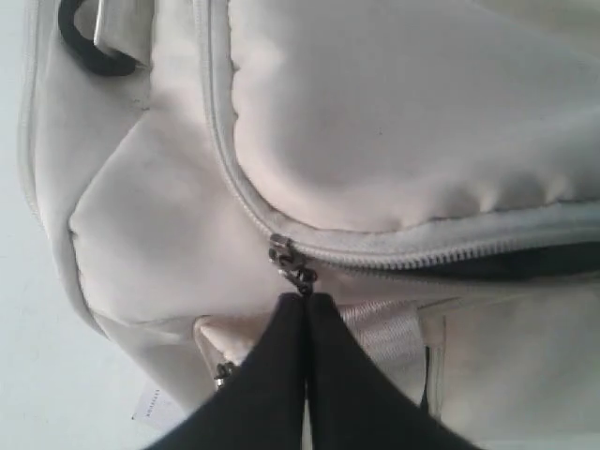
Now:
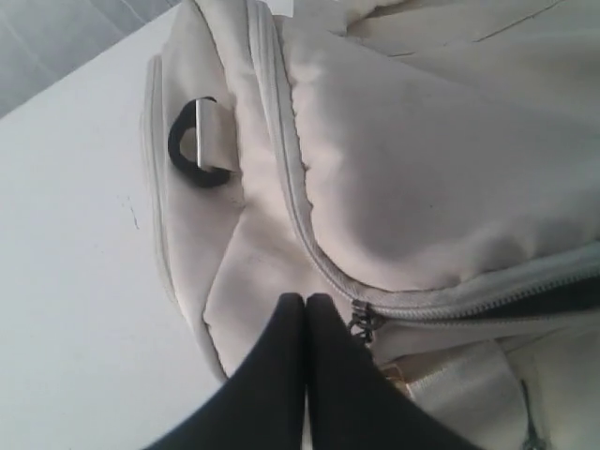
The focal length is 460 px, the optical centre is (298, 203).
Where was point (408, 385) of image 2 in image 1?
hidden
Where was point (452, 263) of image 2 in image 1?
[395, 205]
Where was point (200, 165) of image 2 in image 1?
[96, 43]
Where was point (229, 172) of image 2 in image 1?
[135, 63]
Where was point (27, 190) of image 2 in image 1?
out of view
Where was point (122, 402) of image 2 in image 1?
out of view
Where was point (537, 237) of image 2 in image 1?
[497, 190]
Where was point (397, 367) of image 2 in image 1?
hidden
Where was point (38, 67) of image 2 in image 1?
out of view
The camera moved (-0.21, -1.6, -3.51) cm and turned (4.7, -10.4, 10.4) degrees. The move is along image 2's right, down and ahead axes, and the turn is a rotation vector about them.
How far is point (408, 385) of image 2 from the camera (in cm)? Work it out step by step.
Match in image 1: hidden, so can't triangulate
Depth: about 17.6 cm
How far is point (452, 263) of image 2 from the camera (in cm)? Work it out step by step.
Match in image 1: (395, 205)
Lens distortion: small
Without the rotation = (395, 205) rotated by (-4.7, 10.4, -10.4) degrees = (489, 217)
Disparity in y = 217 - 263 = -46 px
Pixels from centre = 217 - 203 = 14 px
Depth = (focal length * move down - pixels from centre * move ahead) / disparity = (460 * (-1.6) - 14 * (-3.51)) / (-46) = (-736 - (-49.14)) / (-46) = -686.86 / (-46) = 14.9 cm
